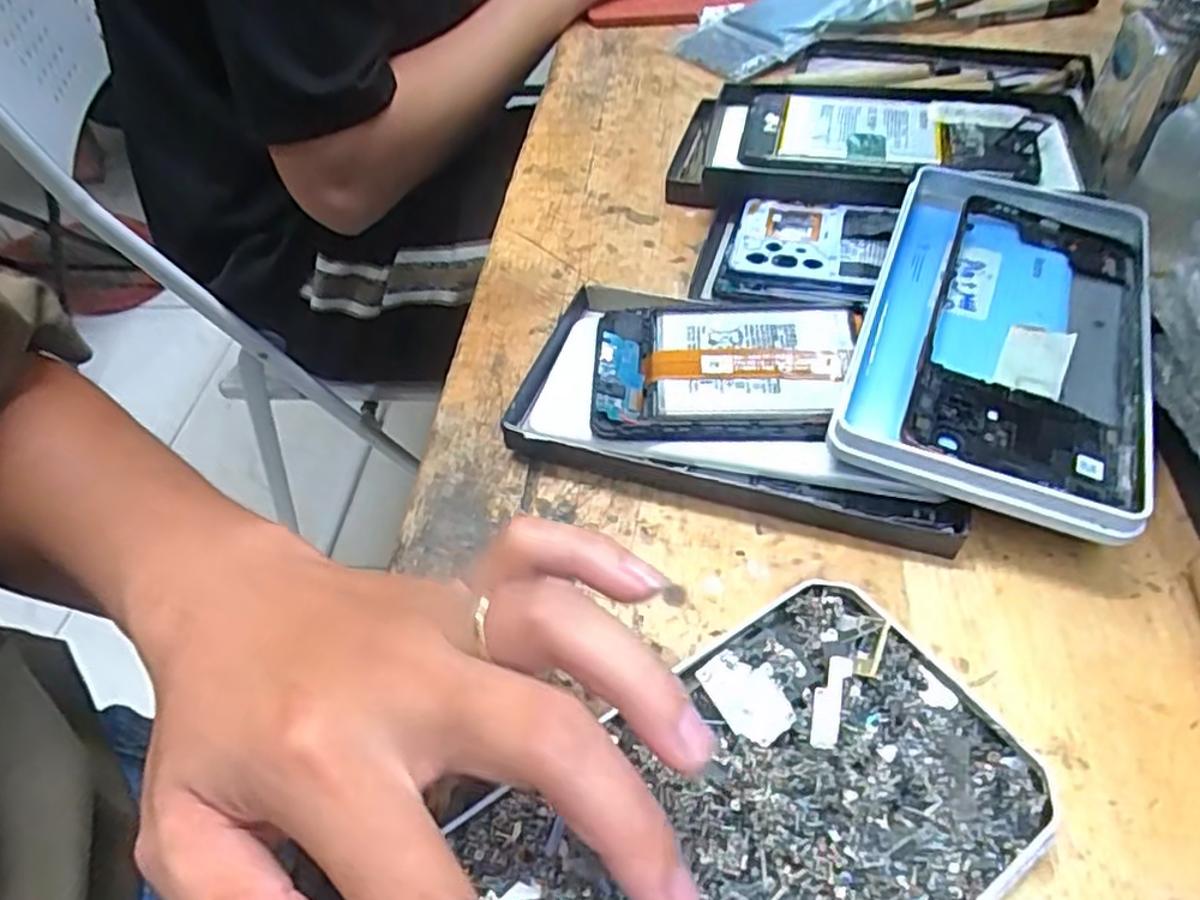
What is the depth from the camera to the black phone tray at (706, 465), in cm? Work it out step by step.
Opposite edges: (511, 403), (971, 515)
True size parallel to the image plane ≈ 19.0 cm
Apparent size = √((971 − 511)² + (515 − 403)²) = 473 px
Focal length ≈ 760 px
Depth = focal length × true size ÷ apparent size = 760 × 19.0 ÷ 473 = 30.5 cm
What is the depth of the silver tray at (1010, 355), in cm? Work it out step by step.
Opposite edges: (834, 410), (1152, 513)
True size parallel to the image plane ≈ 13.0 cm
Apparent size = √((1152 − 834)² + (513 − 410)²) = 334 px
Depth = focal length × true size ÷ apparent size = 760 × 13.0 ÷ 334 = 29.6 cm
